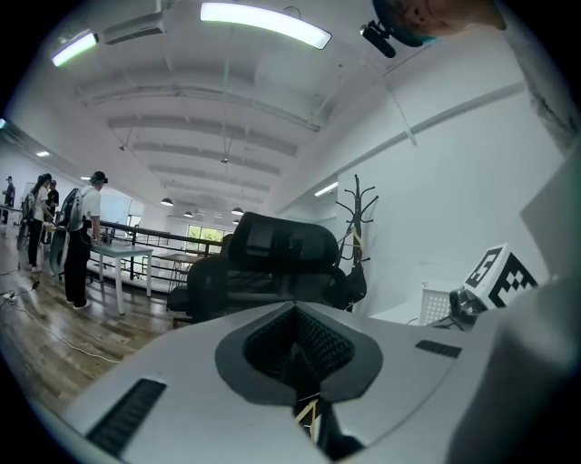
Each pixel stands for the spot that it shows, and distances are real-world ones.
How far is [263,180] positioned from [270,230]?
16.170ft

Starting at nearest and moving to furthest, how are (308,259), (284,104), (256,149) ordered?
(308,259) → (284,104) → (256,149)

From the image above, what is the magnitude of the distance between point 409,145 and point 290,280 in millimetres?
1435

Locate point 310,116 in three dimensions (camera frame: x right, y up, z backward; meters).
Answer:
(0.299, 2.101, -2.037)

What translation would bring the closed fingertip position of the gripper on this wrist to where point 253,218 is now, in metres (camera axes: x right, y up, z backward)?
(-0.122, 0.093, -0.275)

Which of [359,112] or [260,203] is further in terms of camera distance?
[260,203]

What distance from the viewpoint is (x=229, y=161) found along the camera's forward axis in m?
3.720

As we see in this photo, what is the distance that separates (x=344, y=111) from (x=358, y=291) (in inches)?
97.23

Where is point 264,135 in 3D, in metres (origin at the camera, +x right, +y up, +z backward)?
(-0.697, 2.363, -2.894)

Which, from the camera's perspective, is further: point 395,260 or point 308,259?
point 395,260

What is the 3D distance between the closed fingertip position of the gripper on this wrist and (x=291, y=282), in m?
0.337

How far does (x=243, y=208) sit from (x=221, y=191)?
1.167m

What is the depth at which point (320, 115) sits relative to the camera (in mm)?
2015

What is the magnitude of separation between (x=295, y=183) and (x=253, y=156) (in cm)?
172.9

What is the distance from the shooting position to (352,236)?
1071 mm

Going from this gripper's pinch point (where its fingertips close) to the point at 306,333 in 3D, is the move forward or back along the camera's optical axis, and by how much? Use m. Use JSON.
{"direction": "back", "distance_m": 0.025}

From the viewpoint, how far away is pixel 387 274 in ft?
3.207

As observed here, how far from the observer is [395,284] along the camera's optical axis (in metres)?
0.895

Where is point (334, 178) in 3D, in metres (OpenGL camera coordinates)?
(0.608, 0.797, -1.916)

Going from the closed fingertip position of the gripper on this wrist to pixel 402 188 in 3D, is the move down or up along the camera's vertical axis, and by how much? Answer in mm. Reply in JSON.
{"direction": "up", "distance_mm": 418}

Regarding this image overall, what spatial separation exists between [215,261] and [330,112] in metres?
2.904

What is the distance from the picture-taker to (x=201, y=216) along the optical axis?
16.924 ft

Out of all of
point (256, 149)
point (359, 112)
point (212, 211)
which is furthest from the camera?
point (212, 211)

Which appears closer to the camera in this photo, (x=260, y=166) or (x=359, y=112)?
(x=359, y=112)

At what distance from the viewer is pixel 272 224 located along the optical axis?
43.5cm

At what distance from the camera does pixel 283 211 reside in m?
3.932

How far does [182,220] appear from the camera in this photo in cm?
498.6
